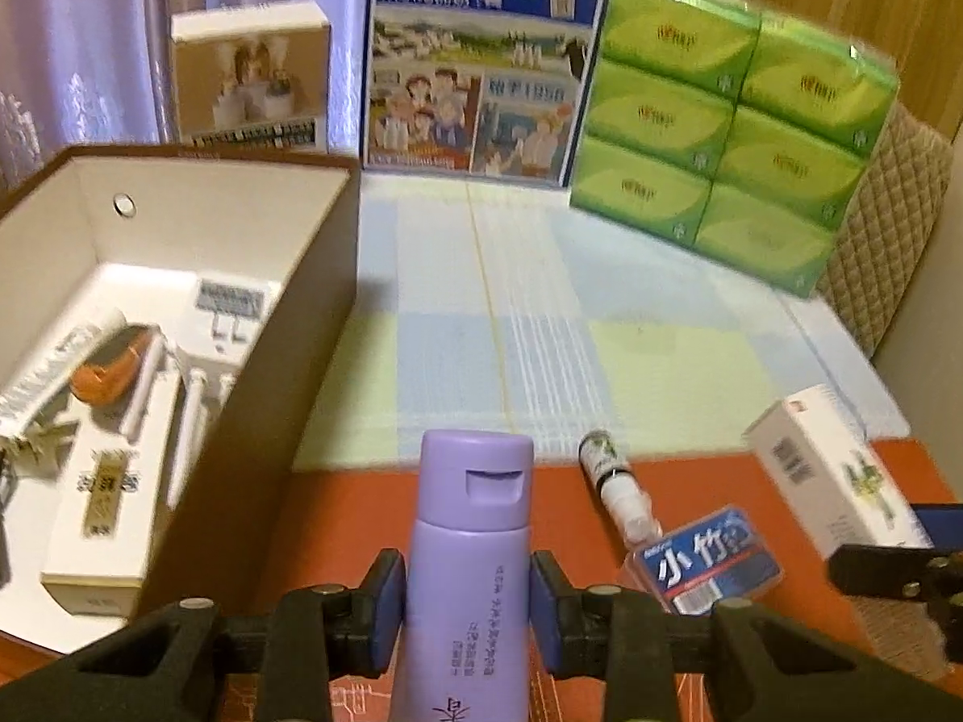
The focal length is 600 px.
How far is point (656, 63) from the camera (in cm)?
44.5
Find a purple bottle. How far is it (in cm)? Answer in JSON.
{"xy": [466, 551], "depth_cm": 13.5}
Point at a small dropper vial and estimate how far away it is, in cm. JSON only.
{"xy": [606, 470], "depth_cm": 33.2}
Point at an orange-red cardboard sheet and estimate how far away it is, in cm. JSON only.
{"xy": [339, 519], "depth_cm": 32.5}
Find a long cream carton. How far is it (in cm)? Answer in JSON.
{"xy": [102, 527], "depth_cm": 25.4}
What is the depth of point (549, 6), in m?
0.461
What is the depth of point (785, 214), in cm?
48.6
